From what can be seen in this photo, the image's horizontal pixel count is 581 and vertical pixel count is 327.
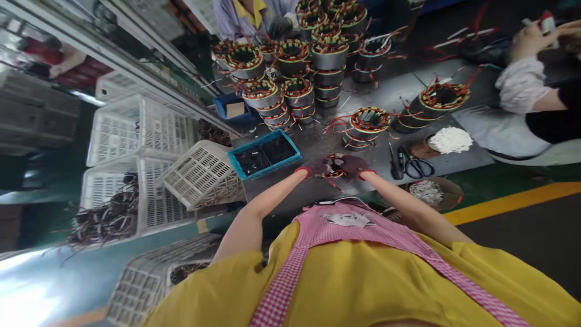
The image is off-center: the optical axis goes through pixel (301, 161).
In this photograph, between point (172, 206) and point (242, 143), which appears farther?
point (172, 206)

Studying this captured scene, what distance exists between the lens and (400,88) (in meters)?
0.66

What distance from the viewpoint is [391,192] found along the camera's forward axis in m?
0.36

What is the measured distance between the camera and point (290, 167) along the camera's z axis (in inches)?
26.56

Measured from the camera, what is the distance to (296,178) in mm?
416

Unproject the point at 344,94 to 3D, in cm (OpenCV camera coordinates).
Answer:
(21.4, -44.2, 70.3)

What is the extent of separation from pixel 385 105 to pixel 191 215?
1536 millimetres

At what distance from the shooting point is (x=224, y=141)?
3.923 feet

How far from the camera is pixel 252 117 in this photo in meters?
0.66

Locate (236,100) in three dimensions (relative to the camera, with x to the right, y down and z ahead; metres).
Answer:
(-0.325, -0.410, 0.706)

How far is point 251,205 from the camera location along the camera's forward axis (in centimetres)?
34.5

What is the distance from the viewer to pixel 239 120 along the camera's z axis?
645mm

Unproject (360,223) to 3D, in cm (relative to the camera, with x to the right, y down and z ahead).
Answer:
(13.1, 18.0, 31.7)

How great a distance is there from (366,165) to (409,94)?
51.6 centimetres

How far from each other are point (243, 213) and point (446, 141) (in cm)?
63.6

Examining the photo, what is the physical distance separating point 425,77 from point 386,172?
1.970 feet

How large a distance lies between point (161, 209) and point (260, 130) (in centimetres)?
92.7

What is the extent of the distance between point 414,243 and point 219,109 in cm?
88.0

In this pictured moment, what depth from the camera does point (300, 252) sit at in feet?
0.69
